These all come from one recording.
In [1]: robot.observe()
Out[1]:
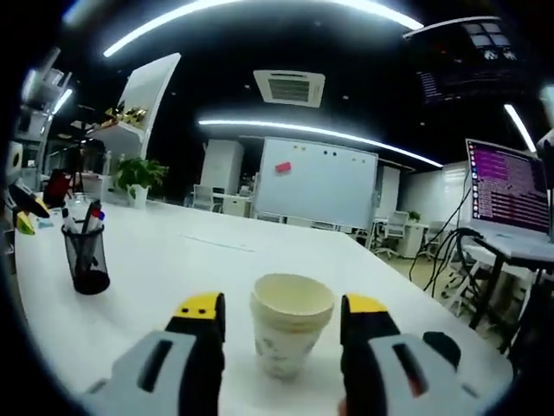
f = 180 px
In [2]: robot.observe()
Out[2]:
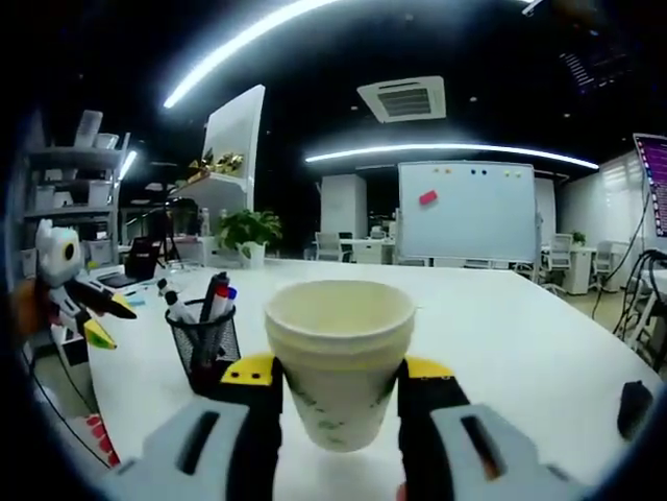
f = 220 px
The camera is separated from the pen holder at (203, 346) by 6.8 inches.
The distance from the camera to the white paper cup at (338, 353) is 2.6 inches.
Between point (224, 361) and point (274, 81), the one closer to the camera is point (224, 361).
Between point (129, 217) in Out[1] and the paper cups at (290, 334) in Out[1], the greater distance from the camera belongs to point (129, 217) in Out[1].
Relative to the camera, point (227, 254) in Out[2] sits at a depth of 43.9 inches.
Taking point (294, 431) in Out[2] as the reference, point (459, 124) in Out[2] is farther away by 102.2 inches.
